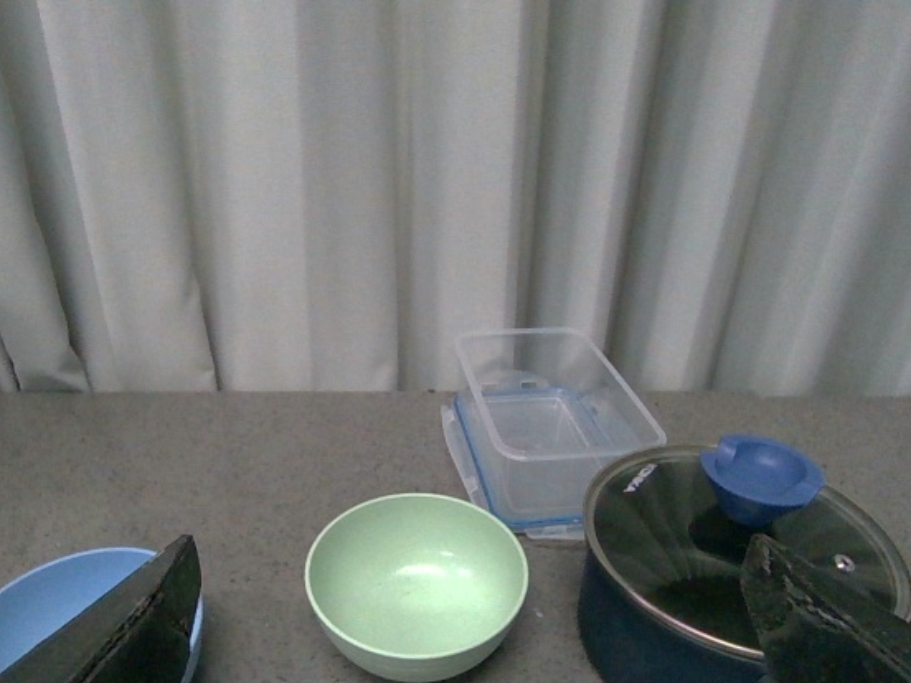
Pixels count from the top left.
**Compute the lateral displacement of the green bowl near column 416, row 581 from the center of the fingertips. Give it in millimetres.**
Left by 1 mm.

**In the gripper's camera frame: up or down to point at the green bowl near column 416, row 581?
A) up
B) down**
B

**Going 320 mm along the direction the fingers point: short of the green bowl near column 416, row 581 still?
A) Yes
B) No**
B

